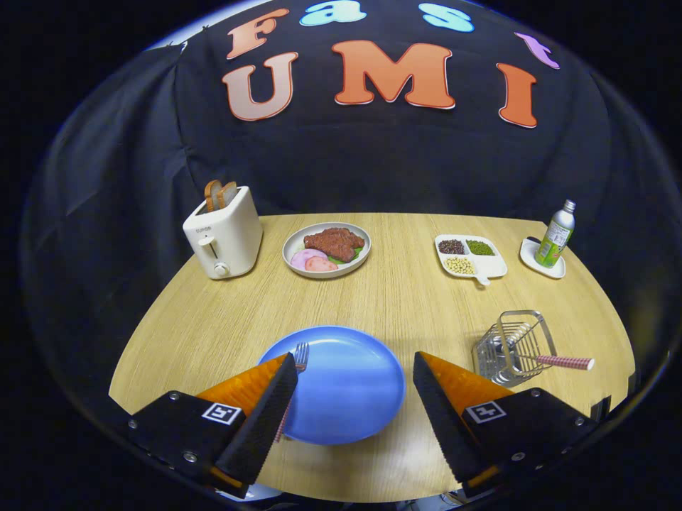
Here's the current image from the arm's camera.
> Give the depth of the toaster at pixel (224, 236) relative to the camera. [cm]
Around 40.9 centimeters.
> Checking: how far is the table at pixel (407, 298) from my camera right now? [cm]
Approximately 38.6 centimeters.
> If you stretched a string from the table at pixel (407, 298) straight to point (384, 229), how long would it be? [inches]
Somewhere around 10.5 inches.
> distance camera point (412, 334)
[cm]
Close to 32.1 centimeters.
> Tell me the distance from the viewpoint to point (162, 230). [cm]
Roughly 75.3 centimeters from the viewpoint.
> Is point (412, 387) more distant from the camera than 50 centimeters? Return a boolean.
False
